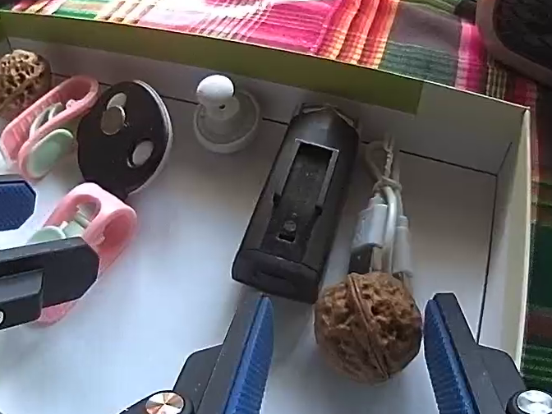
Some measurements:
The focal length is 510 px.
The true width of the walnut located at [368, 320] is 2.7 cm.
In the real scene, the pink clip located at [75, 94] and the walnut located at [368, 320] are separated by 14.9 cm, point to point.
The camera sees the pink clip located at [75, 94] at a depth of 18.6 cm.
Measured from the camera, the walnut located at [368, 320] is 12.4 cm away.
